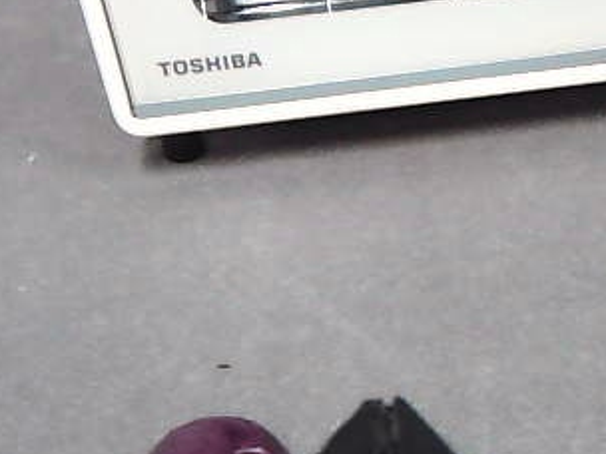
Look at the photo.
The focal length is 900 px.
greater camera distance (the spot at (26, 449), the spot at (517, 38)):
The spot at (517, 38)
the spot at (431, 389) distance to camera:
11.1 in
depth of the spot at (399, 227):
14.1 in
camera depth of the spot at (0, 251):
15.1 in
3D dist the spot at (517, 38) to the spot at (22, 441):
9.6 in
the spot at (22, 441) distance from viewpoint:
11.5 in
